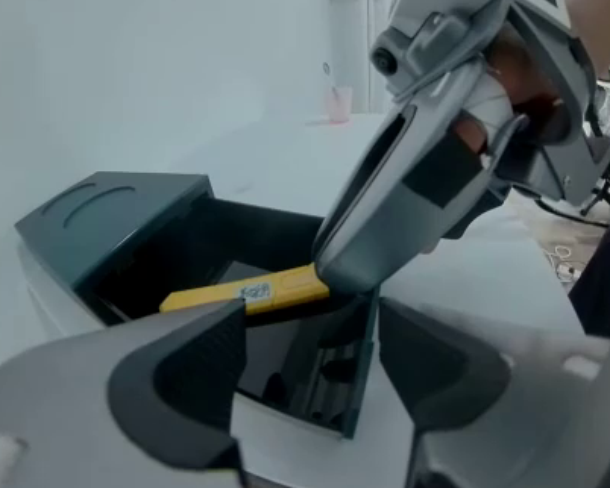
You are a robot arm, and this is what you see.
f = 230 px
How far off is the spot at (x=313, y=143) from whoever took this picture? 43.1 centimeters
Tell me if the spot at (x=138, y=159) is farther away than the spot at (x=512, y=275). Return a boolean. true
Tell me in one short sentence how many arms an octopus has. An octopus has eight arms.
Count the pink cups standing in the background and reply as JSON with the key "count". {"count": 1}
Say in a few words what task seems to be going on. moving an item into or out of a box
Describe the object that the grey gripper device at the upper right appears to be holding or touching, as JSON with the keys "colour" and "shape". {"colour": "yellow", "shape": "long bar"}
please estimate depth for the spot at (x=246, y=261) 20.4 centimeters
Say the depth of the open box seen at (x=105, y=215). 14.0 centimeters
